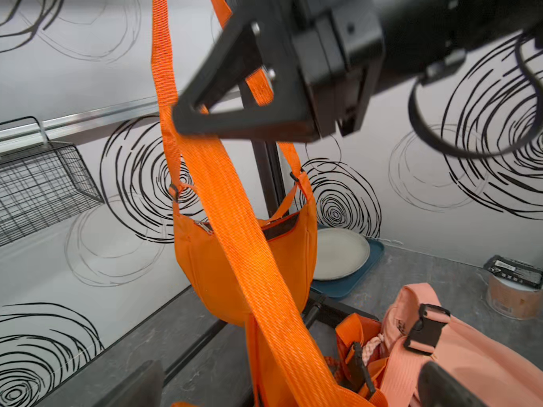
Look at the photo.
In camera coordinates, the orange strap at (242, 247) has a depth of 15.3 cm.
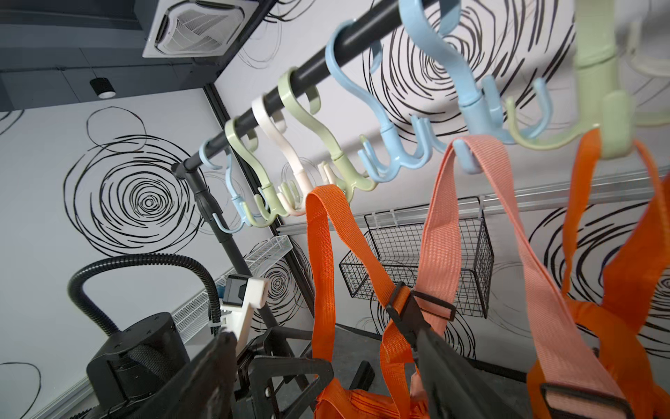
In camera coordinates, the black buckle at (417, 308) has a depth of 23.7 cm.
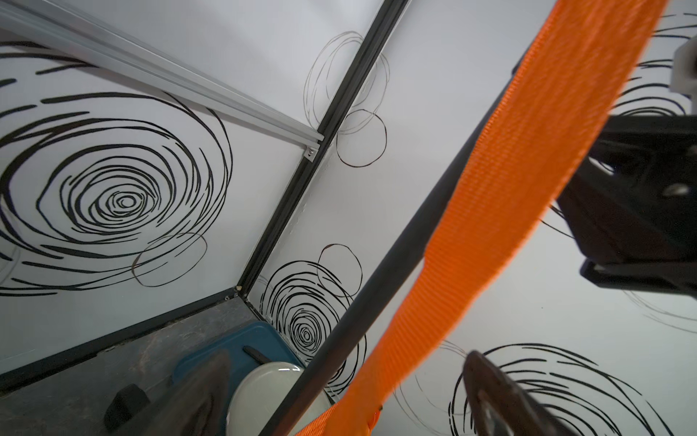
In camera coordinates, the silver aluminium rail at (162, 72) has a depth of 25.0 cm.
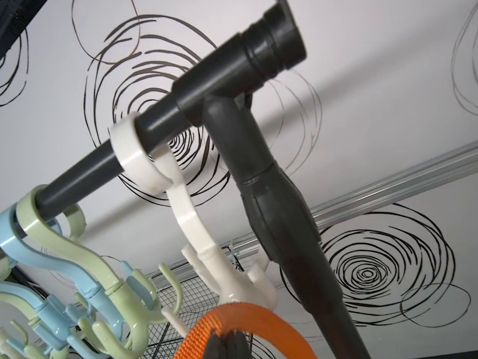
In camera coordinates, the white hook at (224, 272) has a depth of 15.8 cm.
